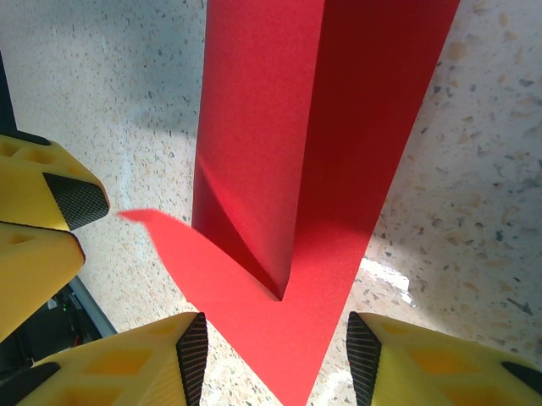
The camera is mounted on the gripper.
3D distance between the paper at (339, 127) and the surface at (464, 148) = 1.3 inches
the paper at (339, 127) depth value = 3.9 inches
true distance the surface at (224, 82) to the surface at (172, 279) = 5.5 inches
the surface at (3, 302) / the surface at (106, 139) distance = 7.5 inches
